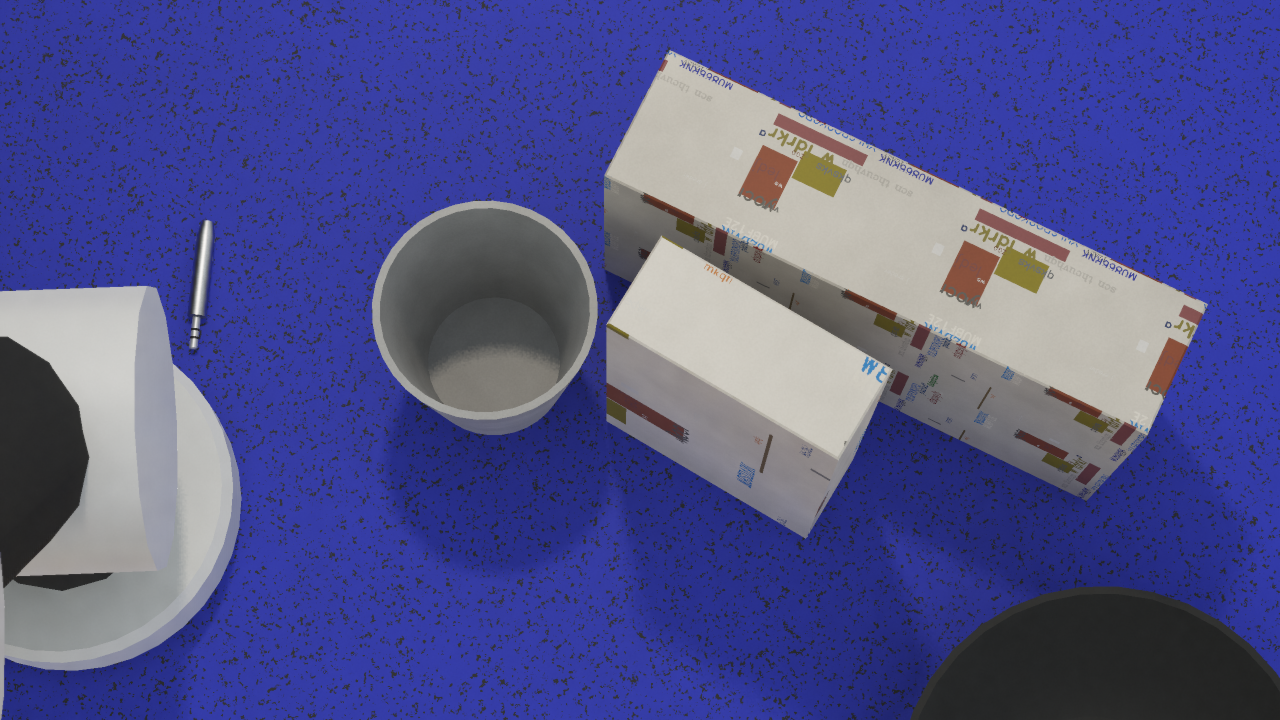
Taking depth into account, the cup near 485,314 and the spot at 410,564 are 0.4 feet apart.
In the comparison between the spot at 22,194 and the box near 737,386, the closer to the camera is the box near 737,386.
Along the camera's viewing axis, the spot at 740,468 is 3.8 feet out.
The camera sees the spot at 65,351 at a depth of 3.3 feet.
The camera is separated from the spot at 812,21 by 4.1 feet.
